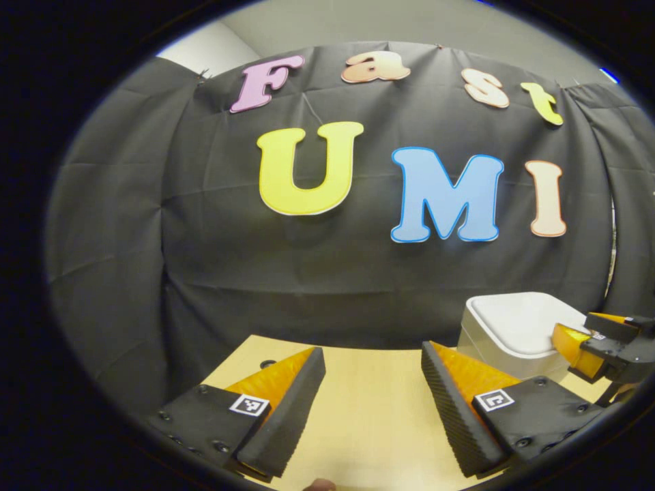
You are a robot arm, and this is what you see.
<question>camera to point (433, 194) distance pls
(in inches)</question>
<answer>approximately 23.4 inches</answer>
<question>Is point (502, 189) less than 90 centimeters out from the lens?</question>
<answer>yes</answer>
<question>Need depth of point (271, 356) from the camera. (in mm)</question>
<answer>approximately 604 millimeters</answer>
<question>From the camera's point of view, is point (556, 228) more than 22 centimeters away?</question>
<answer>yes</answer>
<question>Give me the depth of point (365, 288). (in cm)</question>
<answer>approximately 67.0 centimeters</answer>
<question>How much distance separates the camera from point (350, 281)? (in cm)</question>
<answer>approximately 67.9 centimeters</answer>
